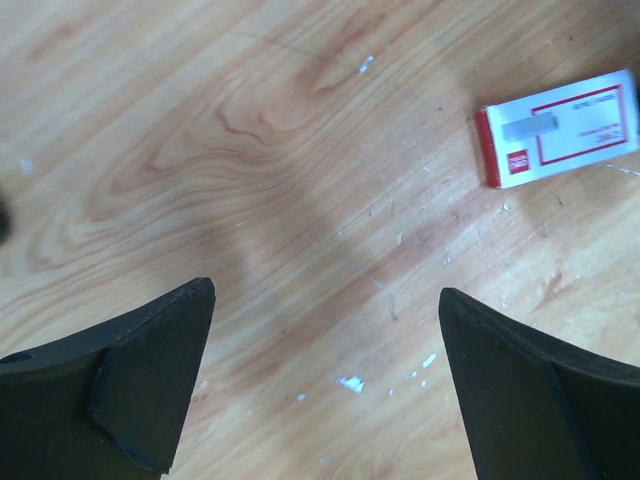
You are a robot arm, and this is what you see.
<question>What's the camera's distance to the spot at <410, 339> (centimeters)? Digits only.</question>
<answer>20.4</answer>
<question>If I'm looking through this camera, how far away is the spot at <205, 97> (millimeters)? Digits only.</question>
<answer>180</answer>
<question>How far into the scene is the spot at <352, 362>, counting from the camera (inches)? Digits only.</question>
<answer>8.1</answer>
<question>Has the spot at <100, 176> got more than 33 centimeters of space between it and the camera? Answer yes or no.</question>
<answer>No.</answer>
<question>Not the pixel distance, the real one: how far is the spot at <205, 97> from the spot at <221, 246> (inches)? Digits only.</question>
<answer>2.8</answer>
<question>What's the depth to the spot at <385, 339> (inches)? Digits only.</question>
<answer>8.0</answer>
